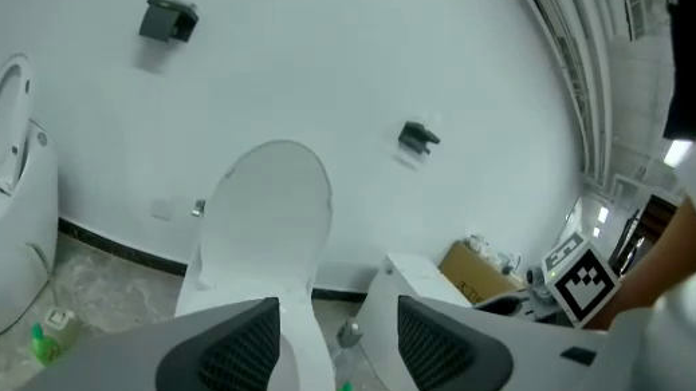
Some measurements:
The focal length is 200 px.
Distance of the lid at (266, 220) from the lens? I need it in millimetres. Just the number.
541
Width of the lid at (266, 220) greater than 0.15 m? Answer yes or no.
Yes.
